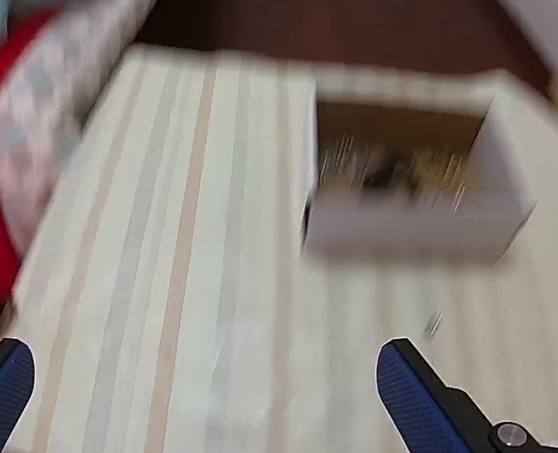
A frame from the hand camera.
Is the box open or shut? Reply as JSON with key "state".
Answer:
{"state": "open"}
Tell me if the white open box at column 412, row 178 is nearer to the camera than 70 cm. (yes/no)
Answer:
Yes
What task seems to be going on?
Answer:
The gripper seems to be moving a small item into or out of the box.
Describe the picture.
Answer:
A blurry view past two dark blue-and-black gripper fingers shows an open white box of small mixed items on a striped cream cloth, with a small object lying in front of it.
